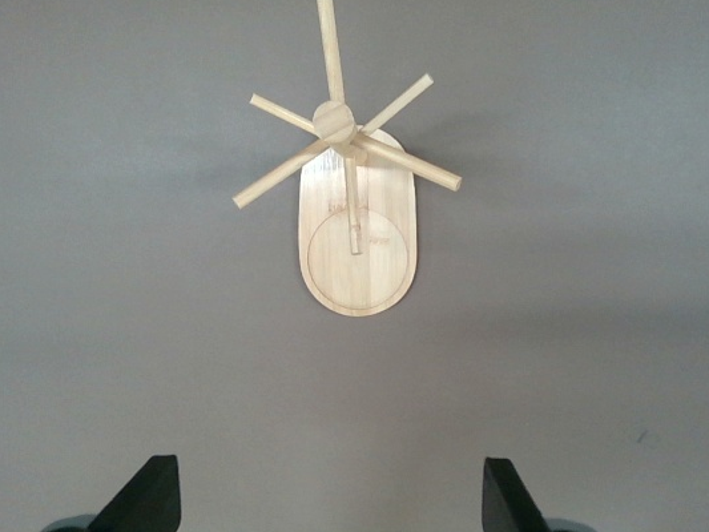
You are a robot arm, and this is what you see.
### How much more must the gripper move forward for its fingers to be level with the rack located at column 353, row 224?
The along-axis distance from the fingertips to the rack located at column 353, row 224 works out to 27.9 cm.

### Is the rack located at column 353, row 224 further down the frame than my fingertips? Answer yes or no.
No.

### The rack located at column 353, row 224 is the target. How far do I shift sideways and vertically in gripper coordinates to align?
The sideways and vertical offset from the gripper's axis to the rack located at column 353, row 224 is 0.1 cm right and 9.7 cm up.

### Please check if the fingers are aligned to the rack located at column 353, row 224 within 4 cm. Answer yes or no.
no

